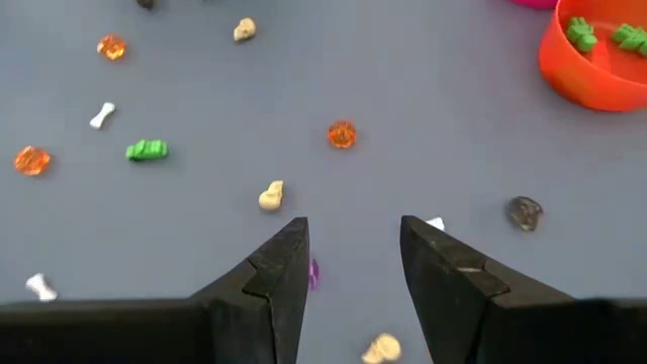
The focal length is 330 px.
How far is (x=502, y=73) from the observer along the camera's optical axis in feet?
0.941

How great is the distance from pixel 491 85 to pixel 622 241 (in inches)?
5.91

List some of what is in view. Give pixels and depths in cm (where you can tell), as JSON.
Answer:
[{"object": "cream skull", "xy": [270, 195], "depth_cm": 24.4}, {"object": "purple trinket", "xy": [313, 272]}]

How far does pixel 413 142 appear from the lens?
266 mm

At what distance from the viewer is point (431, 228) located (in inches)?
3.71

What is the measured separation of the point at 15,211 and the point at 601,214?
449 millimetres

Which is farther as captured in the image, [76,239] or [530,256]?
[76,239]

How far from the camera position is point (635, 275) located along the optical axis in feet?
0.719

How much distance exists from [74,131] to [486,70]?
0.369 meters

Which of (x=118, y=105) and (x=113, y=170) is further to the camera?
(x=118, y=105)

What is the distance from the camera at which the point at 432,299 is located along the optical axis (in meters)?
0.082

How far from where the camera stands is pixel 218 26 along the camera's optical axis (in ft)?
1.070

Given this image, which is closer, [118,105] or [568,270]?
[568,270]

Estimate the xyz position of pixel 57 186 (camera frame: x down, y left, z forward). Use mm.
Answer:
(5, 218, 268)

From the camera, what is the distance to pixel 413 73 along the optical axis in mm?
291

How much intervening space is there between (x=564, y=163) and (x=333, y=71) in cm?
20.2

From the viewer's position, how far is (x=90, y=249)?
9.72 inches

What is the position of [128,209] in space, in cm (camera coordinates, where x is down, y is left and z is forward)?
(2.3, 15.2, 25.7)
